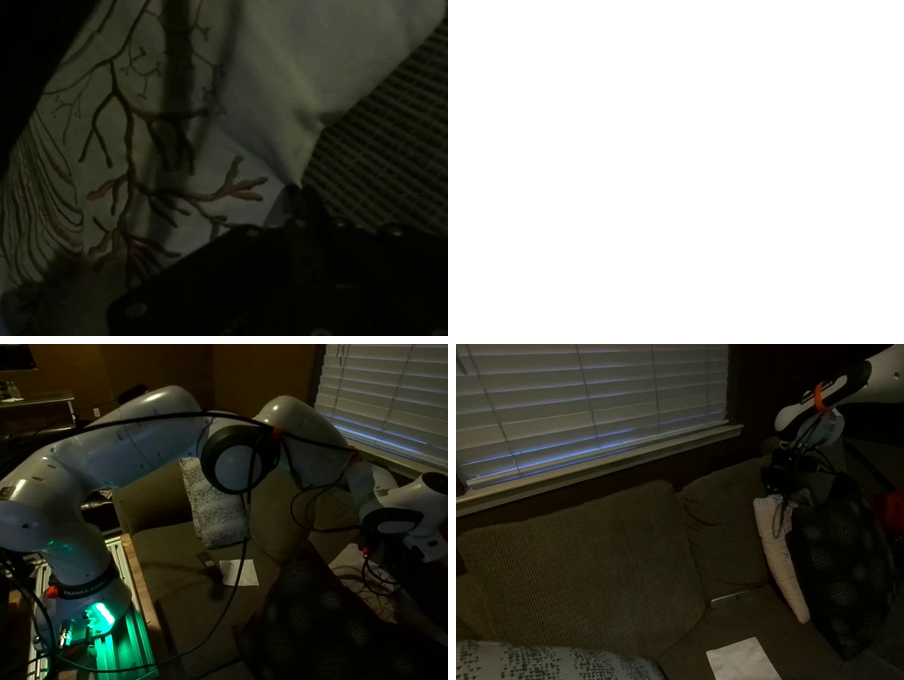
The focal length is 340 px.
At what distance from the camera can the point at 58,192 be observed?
220mm

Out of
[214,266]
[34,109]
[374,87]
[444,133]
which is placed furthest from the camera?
[34,109]

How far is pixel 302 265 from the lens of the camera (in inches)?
3.73

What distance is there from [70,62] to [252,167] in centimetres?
12.4

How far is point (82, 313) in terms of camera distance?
0.718ft

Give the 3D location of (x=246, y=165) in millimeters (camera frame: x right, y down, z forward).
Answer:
(12, -1, 180)

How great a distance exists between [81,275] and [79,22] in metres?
0.151

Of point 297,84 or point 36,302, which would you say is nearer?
point 297,84

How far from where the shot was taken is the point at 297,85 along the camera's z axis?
0.553 ft

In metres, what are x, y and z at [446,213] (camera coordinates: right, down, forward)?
(0.096, 0.020, 0.143)

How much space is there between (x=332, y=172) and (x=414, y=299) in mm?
101

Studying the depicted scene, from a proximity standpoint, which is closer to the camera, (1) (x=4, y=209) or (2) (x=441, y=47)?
(2) (x=441, y=47)

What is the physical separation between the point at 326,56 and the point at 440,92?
2.17 inches

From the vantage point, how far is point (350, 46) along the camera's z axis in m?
0.164

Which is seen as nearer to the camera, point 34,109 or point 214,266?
point 214,266

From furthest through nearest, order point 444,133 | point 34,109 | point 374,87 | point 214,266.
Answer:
1. point 34,109
2. point 374,87
3. point 444,133
4. point 214,266

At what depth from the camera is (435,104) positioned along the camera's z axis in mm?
154

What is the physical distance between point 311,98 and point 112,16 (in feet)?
0.381

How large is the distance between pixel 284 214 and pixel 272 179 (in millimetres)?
21

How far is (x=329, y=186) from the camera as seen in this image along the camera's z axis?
0.570 feet

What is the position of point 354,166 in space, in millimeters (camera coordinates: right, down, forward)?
(65, -1, 168)

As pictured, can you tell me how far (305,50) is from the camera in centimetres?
16.6

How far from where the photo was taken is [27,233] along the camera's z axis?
23.5 cm
